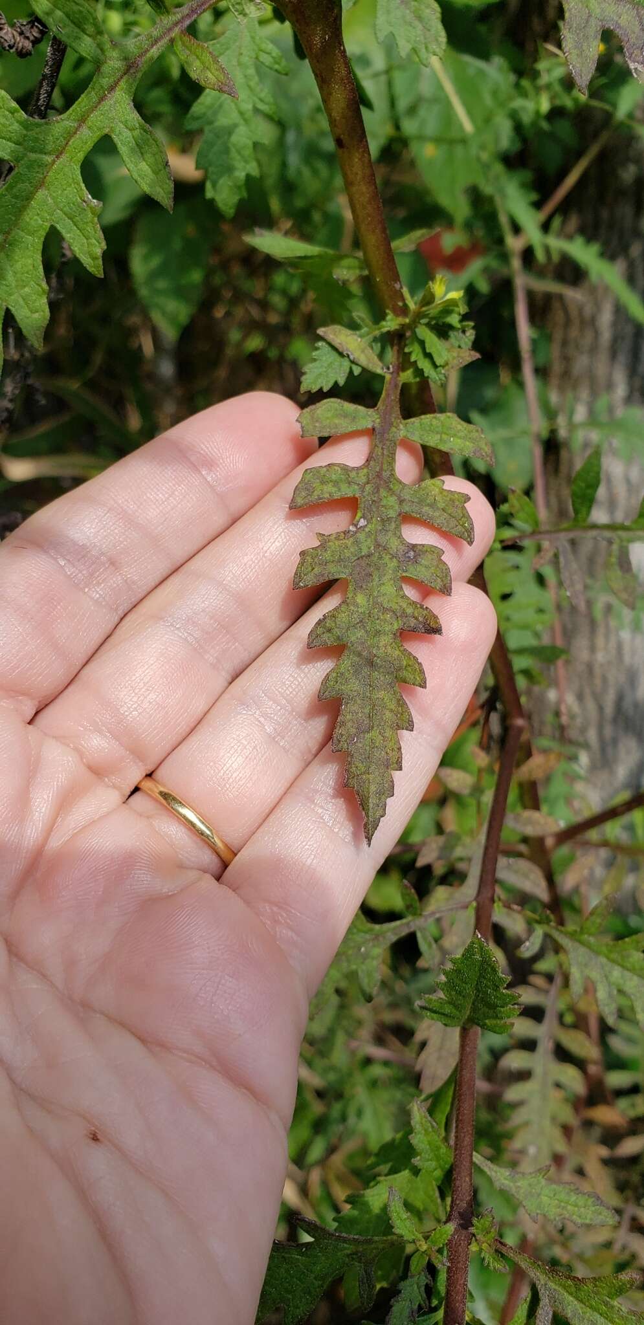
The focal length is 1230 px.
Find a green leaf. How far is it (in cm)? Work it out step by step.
Pixel: (374, 599)
Opposite edges: (366, 834), (389, 376)
Size in pixels = √((389 − 366)² + (834 − 376)²) = 459 px
Real size ≈ 6.8 cm
Distance from the camera = focal length × real size ÷ size in pixels = 1230 × 6.8 ÷ 459 = 18.2 cm
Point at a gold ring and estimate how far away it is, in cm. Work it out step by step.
Pixel: (188, 818)
Opposite edges: (144, 778), (233, 859)
Size in pixels = √((233 − 144)² + (859 − 778)²) = 120 px
Real size ≈ 2.0 cm
Distance from the camera = focal length × real size ÷ size in pixels = 1230 × 2.0 ÷ 120 = 20.5 cm
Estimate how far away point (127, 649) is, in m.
0.214
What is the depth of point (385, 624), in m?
0.181
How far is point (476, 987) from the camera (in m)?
0.173
